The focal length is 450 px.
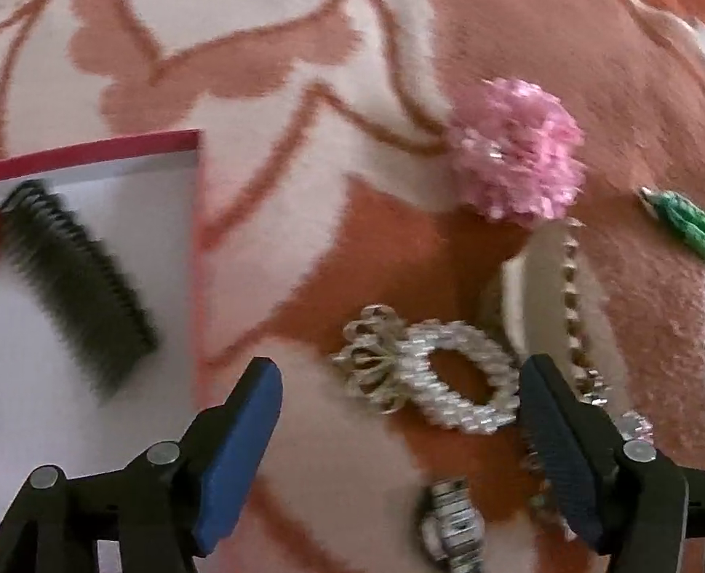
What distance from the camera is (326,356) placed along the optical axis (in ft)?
0.679

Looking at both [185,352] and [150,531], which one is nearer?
[150,531]

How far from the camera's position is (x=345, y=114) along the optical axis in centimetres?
27.4

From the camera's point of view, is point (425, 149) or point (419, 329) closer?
point (419, 329)

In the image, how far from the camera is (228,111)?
26.2 cm

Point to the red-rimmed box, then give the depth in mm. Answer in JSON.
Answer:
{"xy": [52, 157], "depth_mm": 213}

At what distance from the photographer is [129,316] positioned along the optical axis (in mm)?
194

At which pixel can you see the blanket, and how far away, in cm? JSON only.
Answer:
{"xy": [321, 55], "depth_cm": 28.8}

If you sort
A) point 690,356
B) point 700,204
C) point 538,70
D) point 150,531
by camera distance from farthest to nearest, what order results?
point 538,70 → point 700,204 → point 690,356 → point 150,531

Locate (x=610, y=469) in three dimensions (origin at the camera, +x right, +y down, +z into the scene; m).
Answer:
(0.046, 0.035, 0.069)

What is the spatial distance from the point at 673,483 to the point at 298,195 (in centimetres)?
22.0

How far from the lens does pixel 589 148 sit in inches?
10.76

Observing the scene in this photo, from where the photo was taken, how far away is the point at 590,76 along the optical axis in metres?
0.298

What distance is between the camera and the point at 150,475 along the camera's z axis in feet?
0.244

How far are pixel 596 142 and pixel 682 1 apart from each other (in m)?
0.373

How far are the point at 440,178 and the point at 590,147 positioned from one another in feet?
0.375

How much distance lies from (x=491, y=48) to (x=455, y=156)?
0.443ft

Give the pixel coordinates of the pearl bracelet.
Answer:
(452, 376)

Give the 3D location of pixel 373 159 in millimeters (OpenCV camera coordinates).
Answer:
(12, -76, 265)

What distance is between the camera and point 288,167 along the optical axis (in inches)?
9.88
